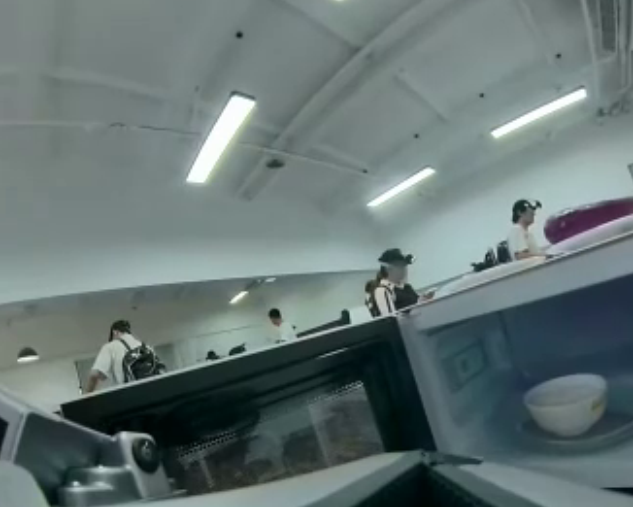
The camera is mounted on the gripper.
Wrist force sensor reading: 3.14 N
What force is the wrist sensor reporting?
3.14 N
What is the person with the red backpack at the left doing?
The backpack is black, not red; the person is facing away.
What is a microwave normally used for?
Heating food and drinks.
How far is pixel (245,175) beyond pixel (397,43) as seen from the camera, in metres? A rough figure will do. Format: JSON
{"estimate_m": 1.6}
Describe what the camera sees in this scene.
The view looks up at a tilted angle past an open microwave with a bowl inside, in a large room with a white ceiling and long bright lights. Several people are in the background, some wearing dark caps and backpacks. Parts of a grey mechanical device show at the lower left.
